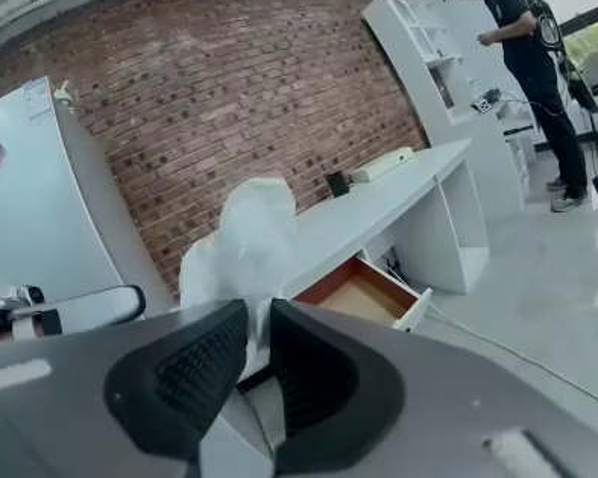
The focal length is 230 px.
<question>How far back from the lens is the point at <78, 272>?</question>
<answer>roughly 38.3 centimeters</answer>
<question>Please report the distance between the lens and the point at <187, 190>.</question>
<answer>roughly 101.6 centimeters</answer>
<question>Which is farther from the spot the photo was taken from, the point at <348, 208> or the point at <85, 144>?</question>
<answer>the point at <348, 208></answer>
